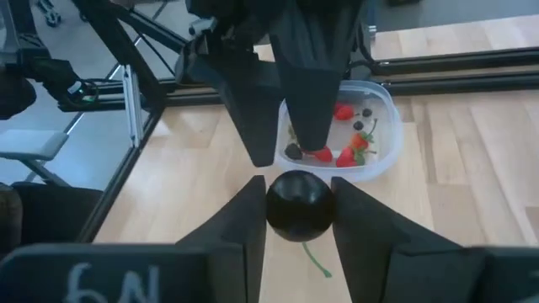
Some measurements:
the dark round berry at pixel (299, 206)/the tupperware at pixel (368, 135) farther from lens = tupperware
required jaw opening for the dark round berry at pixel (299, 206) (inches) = 1
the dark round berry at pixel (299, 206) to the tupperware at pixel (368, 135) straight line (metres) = 0.35
